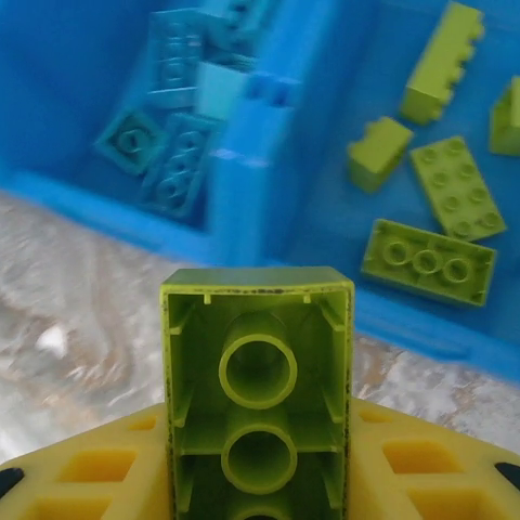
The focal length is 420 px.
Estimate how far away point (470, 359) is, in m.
0.184
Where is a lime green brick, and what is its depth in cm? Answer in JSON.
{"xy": [450, 48], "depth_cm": 24.3}
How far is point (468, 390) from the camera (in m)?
0.231
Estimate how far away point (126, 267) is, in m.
0.275
